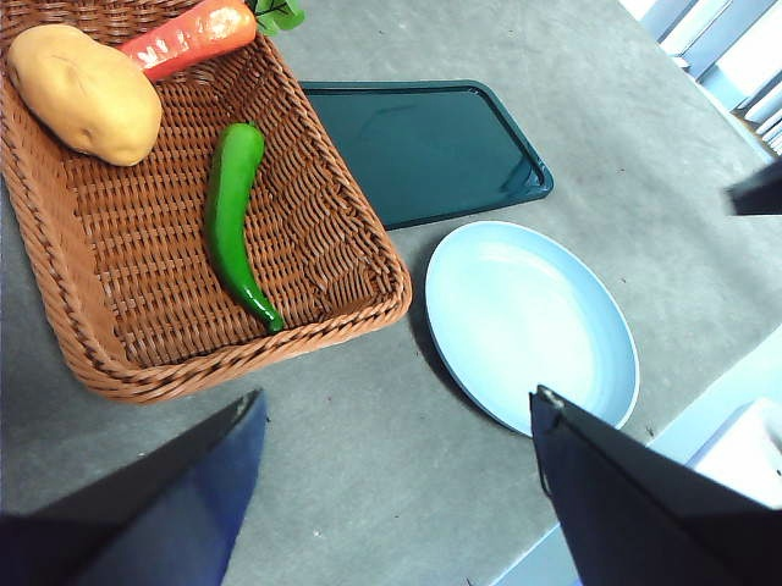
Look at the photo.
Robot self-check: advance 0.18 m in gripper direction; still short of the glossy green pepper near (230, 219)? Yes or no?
yes
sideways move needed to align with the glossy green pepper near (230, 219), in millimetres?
With respect to the gripper tips, the lateral displacement of the glossy green pepper near (230, 219) is 109 mm to the left.
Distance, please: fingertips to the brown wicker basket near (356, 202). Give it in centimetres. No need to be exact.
Measured from the fingertips, the brown wicker basket near (356, 202) is 26 cm away.
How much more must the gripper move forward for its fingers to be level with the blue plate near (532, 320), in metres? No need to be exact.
The gripper's remaining advance to be level with the blue plate near (532, 320) is 0.32 m.
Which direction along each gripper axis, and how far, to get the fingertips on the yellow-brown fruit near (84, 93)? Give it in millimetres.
The fingertips will meet the yellow-brown fruit near (84, 93) after a gripper-frame move of 181 mm to the left, 68 mm up and 225 mm forward.
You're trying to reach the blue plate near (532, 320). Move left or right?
To reach the blue plate near (532, 320), the hand has to go right.
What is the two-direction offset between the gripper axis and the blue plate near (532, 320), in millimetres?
To line the gripper up with the blue plate near (532, 320) in its own frame, it should move 111 mm to the right and 114 mm down.
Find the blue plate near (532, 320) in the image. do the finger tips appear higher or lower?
In the image, the finger tips appear lower than the blue plate near (532, 320).
